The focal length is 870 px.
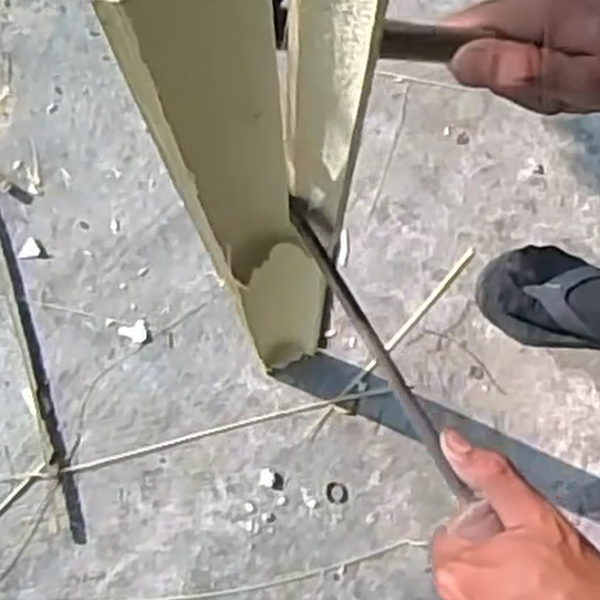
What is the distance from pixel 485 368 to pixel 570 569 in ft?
2.388

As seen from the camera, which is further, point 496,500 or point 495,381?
point 495,381

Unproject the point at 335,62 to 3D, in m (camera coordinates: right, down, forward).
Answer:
(0.013, -0.087, 0.314)

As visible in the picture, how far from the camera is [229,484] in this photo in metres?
1.068

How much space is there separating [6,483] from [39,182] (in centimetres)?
37.7

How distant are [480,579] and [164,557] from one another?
0.715 m

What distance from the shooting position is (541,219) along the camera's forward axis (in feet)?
3.768

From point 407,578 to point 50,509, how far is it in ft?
1.406

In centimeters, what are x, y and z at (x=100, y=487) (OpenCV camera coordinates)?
(-23.7, 22.1, 106.7)

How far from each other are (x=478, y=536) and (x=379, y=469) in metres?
0.662

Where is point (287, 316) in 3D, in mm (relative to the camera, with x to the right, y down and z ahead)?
(-14, 18, 1029)

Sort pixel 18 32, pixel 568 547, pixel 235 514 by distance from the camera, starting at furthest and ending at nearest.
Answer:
pixel 18 32 → pixel 235 514 → pixel 568 547

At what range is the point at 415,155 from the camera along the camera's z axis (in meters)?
1.153

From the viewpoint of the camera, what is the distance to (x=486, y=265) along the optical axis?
1123mm

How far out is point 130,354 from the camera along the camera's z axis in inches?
43.19

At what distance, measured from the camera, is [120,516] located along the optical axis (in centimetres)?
106.1

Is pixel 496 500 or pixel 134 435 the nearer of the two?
pixel 496 500

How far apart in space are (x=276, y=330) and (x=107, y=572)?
1.123 feet

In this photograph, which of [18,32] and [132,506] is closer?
[132,506]

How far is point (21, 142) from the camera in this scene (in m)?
1.151

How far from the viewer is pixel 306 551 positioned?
105.3 cm

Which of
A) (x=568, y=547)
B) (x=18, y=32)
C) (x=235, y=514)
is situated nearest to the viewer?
(x=568, y=547)

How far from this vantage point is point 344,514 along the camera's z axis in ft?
3.481
